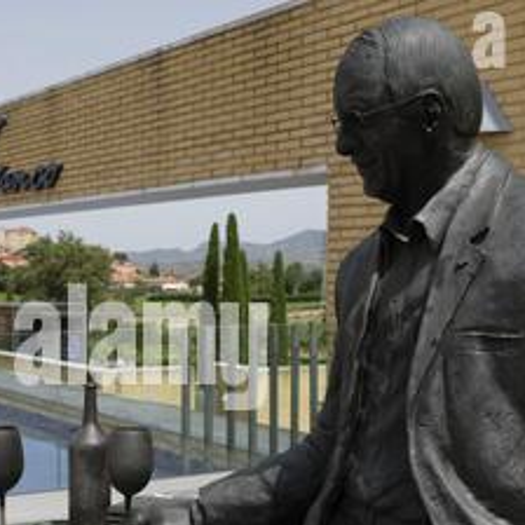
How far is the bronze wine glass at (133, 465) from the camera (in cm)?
223.4
